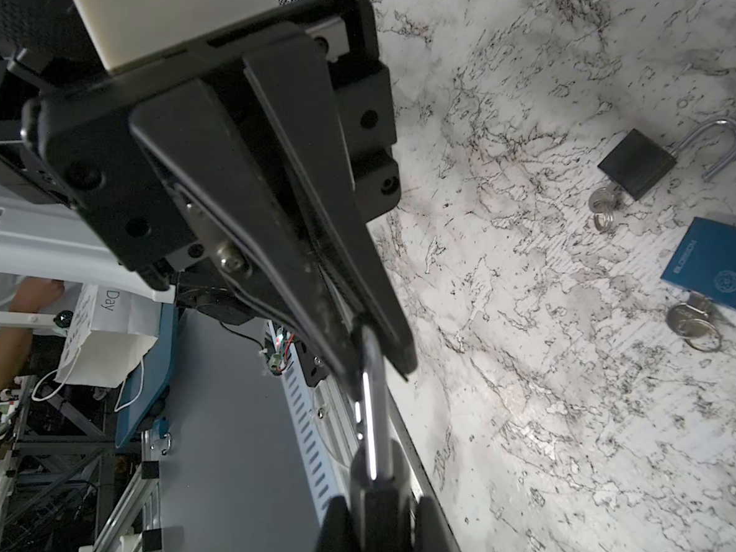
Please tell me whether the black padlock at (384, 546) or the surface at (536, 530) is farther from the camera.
The surface at (536, 530).

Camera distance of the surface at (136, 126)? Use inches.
3.9 inches.

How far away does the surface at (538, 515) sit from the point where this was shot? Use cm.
24.4 centimeters.

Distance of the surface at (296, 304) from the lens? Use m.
0.087 meters.

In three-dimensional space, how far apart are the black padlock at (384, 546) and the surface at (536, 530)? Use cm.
21.8 centimeters.

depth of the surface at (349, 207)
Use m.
0.093 meters.

